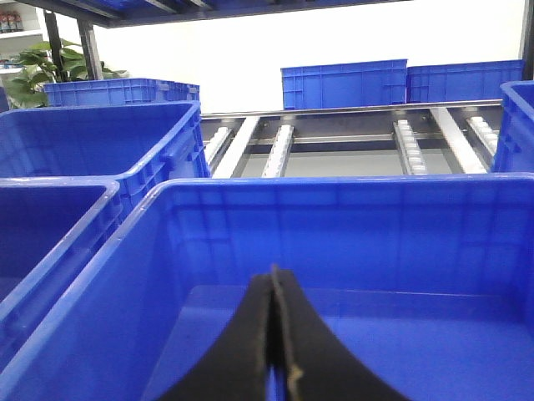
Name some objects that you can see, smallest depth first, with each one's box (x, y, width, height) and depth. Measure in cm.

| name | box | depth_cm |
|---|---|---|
| blue plastic bin | [0, 174, 534, 227] | 49.9 |
| blue plastic bin | [0, 179, 122, 193] | 55.4 |
| blue plastic bin | [492, 81, 42, 91] | 62.2 |
| blue plastic bin | [0, 102, 209, 114] | 84.2 |
| metal shelf rack | [202, 100, 299, 78] | 103.1 |
| blue plastic bin | [281, 59, 126, 50] | 142.2 |
| blue plastic bin | [44, 79, 155, 27] | 159.4 |
| blue plastic bin | [407, 60, 116, 43] | 166.8 |

